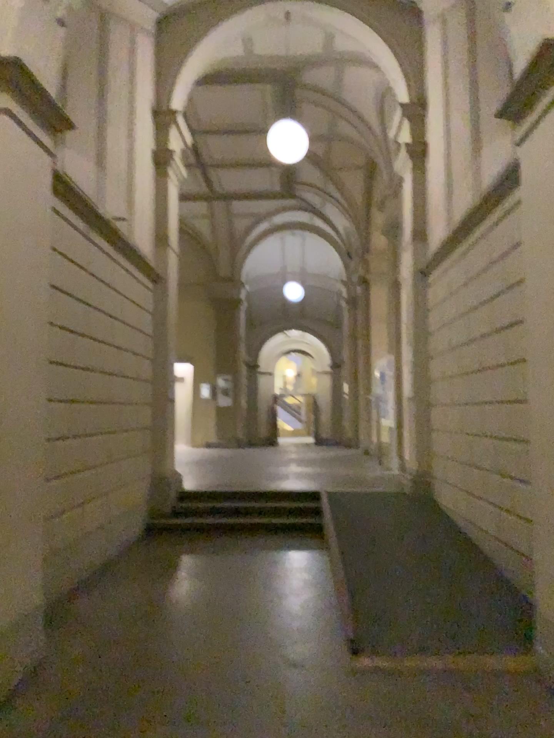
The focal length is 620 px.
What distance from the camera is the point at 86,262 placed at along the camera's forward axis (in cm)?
492

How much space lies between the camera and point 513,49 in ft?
11.4

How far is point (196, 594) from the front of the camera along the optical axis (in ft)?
14.9

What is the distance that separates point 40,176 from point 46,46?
719 mm

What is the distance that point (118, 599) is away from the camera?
4426mm

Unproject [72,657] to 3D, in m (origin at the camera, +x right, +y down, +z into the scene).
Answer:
(-1.13, 1.64, 3.41)

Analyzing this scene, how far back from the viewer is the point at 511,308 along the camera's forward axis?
452 centimetres

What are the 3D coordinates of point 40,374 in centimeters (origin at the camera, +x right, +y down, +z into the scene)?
(-126, 7, 329)

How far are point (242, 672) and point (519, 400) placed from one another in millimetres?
2681

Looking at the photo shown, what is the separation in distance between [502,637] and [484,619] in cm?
24

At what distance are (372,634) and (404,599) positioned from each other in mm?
596

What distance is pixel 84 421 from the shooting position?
4.82 meters

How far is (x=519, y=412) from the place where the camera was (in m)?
4.46

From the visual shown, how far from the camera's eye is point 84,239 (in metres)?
4.88

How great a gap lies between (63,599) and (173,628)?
3.29ft

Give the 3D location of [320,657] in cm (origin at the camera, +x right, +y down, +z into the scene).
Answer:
(25, 165, 343)

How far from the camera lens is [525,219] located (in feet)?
11.1
